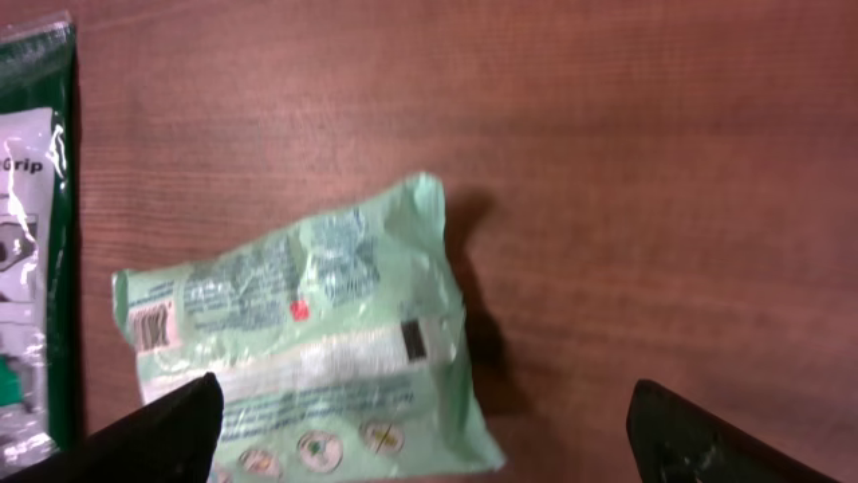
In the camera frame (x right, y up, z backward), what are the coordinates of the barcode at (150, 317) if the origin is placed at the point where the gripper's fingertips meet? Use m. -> (-0.089, 0.010, -0.045)
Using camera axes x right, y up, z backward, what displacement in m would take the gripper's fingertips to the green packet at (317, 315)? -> (-0.029, 0.014, -0.024)
